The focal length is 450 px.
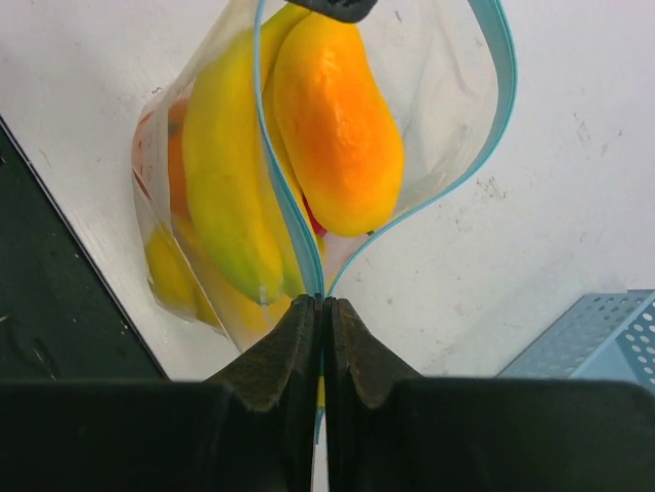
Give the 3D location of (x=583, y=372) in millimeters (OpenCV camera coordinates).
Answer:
(276, 136, 473)

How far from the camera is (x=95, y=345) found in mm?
337

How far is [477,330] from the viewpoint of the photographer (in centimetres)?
43.9

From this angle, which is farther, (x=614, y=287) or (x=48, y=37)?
(x=614, y=287)

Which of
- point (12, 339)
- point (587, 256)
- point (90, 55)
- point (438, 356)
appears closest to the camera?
point (12, 339)

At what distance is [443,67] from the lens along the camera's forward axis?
0.440 m

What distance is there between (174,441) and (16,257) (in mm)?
363

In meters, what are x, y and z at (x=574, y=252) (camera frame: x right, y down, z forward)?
(0.270, 0.007, 0.481)

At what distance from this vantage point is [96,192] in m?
0.343

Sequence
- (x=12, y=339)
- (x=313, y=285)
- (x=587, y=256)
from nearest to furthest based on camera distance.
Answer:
(x=313, y=285)
(x=12, y=339)
(x=587, y=256)

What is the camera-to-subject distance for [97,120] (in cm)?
34.6

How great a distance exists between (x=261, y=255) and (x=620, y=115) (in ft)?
1.720

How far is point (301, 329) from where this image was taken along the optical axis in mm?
105

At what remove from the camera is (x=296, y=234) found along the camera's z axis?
0.528 ft

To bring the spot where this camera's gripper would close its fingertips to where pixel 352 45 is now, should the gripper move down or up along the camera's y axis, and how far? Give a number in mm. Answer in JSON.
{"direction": "up", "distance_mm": 115}

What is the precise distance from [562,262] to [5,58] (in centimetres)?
53.9

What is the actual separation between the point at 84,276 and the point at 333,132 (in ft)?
0.778

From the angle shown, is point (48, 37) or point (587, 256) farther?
point (587, 256)

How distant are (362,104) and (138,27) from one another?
0.802 feet

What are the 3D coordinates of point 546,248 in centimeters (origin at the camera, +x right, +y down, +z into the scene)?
(23.3, 0.3, 46.9)

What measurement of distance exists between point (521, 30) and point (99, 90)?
422mm

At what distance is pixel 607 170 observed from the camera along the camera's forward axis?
0.501 metres

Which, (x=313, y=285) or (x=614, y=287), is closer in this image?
(x=313, y=285)

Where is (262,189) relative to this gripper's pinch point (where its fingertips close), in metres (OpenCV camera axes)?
(-0.023, -0.040, 0.022)

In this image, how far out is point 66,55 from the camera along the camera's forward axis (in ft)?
1.118

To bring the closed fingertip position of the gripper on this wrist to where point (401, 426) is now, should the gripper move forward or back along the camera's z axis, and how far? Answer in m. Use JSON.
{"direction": "back", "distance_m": 0.118}

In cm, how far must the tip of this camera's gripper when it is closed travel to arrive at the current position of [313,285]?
0.8
